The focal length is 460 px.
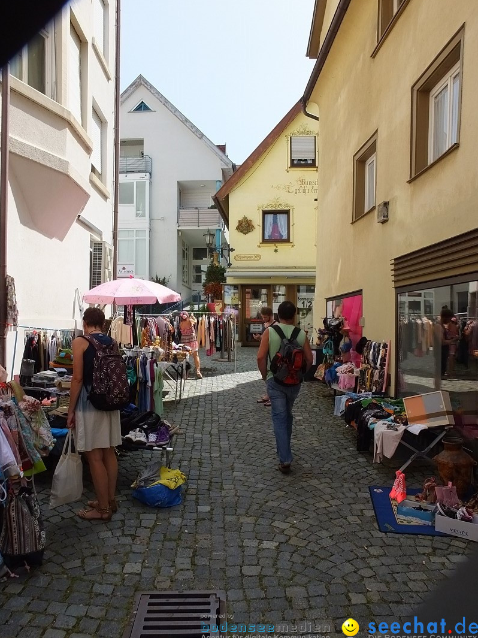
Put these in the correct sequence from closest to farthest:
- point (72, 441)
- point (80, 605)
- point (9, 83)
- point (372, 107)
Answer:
point (80, 605) < point (72, 441) < point (9, 83) < point (372, 107)

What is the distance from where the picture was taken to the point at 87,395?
3.84m

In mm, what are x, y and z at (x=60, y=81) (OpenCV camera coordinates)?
(-2891, -3848, 7414)

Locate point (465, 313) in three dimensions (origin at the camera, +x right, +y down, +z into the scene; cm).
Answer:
(249, -7, 502)

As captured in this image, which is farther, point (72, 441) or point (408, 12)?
point (408, 12)

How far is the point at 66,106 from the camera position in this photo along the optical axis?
7.39 metres

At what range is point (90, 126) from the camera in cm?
993

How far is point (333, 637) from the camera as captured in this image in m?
2.61

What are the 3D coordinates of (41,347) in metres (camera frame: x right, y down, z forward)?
(-3.08, 0.44, 7.11)

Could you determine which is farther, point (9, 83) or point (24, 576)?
point (9, 83)

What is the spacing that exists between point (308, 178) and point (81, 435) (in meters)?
18.7

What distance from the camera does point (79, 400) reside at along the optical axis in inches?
152

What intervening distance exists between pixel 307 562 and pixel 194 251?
3040cm

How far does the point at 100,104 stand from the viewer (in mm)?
10841

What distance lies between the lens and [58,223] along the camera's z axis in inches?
305

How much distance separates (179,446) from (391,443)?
9.03ft

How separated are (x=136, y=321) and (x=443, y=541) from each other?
873 cm

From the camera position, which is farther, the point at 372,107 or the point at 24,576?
the point at 372,107

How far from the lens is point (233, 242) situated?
20491mm

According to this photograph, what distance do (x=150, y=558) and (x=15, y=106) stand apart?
609 centimetres

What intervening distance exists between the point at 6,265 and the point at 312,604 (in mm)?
5676

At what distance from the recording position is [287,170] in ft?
67.2

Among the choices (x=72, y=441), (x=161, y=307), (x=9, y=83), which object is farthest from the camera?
(x=161, y=307)
